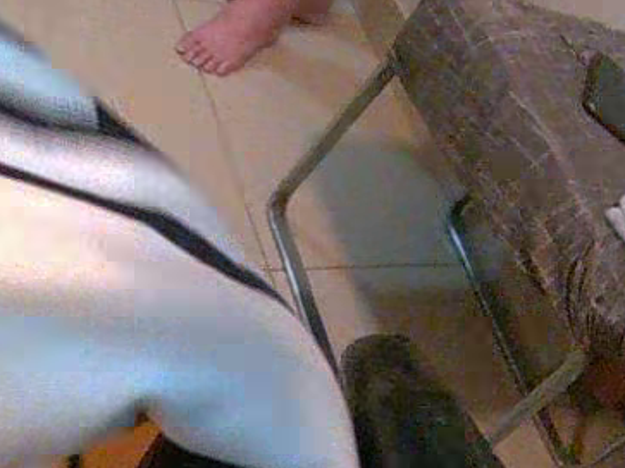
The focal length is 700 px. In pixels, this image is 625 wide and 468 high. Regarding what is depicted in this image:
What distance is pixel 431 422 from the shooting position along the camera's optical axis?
0.231 ft

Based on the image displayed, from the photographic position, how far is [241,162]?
39.60 inches

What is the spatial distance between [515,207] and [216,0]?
656 millimetres

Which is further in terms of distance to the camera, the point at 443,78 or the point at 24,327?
the point at 443,78

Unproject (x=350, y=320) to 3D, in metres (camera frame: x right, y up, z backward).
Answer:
(0.052, -0.123, -0.989)

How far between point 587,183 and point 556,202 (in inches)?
1.55

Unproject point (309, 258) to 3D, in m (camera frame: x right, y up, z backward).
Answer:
(-0.006, -0.037, -1.006)

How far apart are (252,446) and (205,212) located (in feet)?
0.099

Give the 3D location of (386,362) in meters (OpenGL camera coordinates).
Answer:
(0.008, -0.015, -0.081)

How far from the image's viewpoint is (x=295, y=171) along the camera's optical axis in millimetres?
952

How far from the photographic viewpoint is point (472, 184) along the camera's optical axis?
76.7 centimetres

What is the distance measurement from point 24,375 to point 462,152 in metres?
0.742

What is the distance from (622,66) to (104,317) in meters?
0.960

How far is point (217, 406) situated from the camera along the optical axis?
61 mm

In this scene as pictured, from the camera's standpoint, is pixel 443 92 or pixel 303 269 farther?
pixel 303 269

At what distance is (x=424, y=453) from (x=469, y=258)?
3.855 feet

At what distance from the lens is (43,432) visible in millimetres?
59

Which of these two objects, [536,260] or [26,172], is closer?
[26,172]

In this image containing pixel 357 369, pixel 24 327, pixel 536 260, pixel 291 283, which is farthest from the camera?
pixel 291 283

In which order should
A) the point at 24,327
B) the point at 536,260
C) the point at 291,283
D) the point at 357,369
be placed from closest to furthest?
1. the point at 24,327
2. the point at 357,369
3. the point at 536,260
4. the point at 291,283

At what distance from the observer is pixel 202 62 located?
3.506 feet

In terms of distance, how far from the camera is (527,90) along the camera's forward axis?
2.441 feet

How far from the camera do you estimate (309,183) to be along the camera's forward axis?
1.091m
